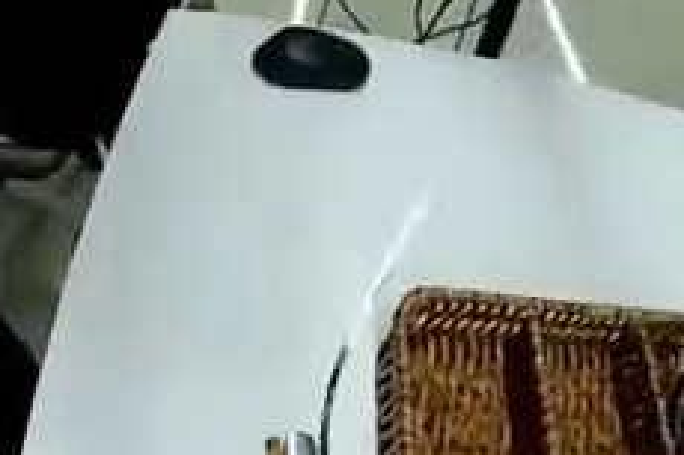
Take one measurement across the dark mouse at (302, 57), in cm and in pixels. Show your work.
Real size ≈ 10.3 cm
Endpoints: (251, 57), (367, 57)
Apparent size = 367 − 251 = 116 px
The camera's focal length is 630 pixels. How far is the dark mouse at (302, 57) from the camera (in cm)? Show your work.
Depth = focal length × real size ÷ apparent size = 630 × 10.3 ÷ 116 = 55.9 cm
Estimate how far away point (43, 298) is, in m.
1.110
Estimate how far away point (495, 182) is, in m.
0.508
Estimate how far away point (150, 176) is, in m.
0.441
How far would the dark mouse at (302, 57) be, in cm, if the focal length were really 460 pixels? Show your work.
Depth = focal length × real size ÷ apparent size = 460 × 10.3 ÷ 116 = 40.8 cm
